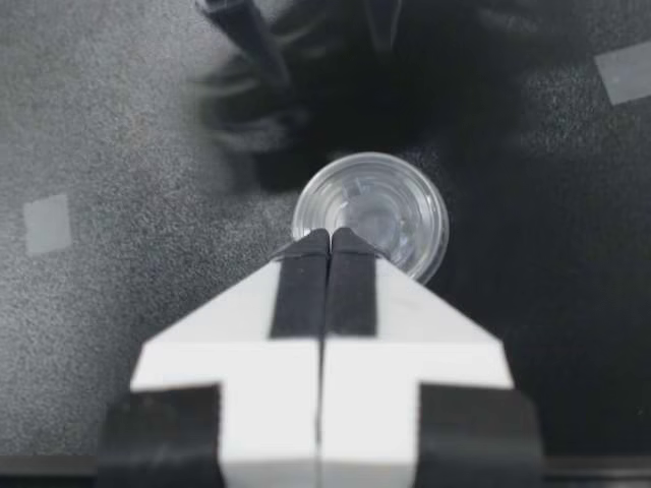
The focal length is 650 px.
Operator: Give the 3D distance separating the surface at (26,256) and the surface at (58,18).
1. 67 mm
2. 100 mm
3. 149 mm
Robot: 2.
Operator: Give the 3D distance separating the surface at (85,418) and the surface at (541,208).
1. 91 mm
2. 177 mm
3. 47 mm
4. 343 mm
Robot: 2.
Operator: Give the 3D distance separating the surface at (492,201) and the surface at (248,272).
1. 48 mm
2. 298 mm
3. 163 mm
4. 89 mm
Robot: 4.
Operator: Which would the camera see as farther away: the surface at (26,256) or the surface at (618,138)?
1. the surface at (26,256)
2. the surface at (618,138)
Robot: 1.
Operator: Checking: how far is the surface at (492,201) from my camera right now?
1. 101 mm
2. 480 mm
3. 46 mm
4. 220 mm
Robot: 4.
Operator: For the surface at (541,208) and the surface at (58,18), whose distance to the camera is larger?
1. the surface at (58,18)
2. the surface at (541,208)
Robot: 1.
